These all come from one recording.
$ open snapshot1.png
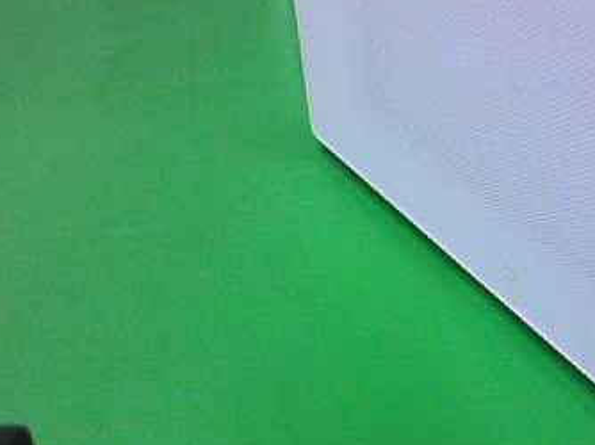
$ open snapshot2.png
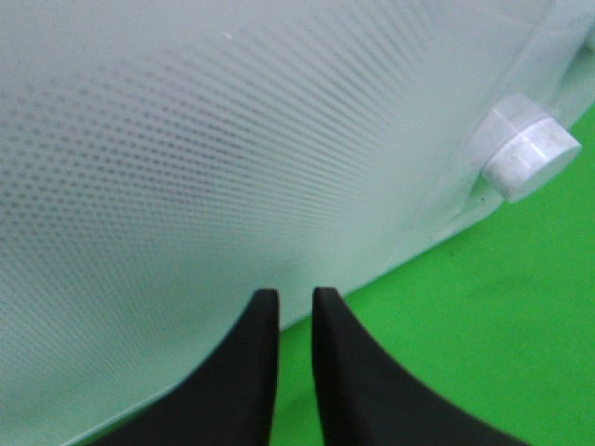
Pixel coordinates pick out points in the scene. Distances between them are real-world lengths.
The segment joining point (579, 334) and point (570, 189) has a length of 0.11 m.
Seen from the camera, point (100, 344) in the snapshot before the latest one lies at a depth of 0.47 m.
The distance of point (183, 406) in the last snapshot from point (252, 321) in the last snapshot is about 0.03 m.
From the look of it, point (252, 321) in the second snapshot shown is 0.10 m from the camera.
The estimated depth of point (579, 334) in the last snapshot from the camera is 0.28 m.
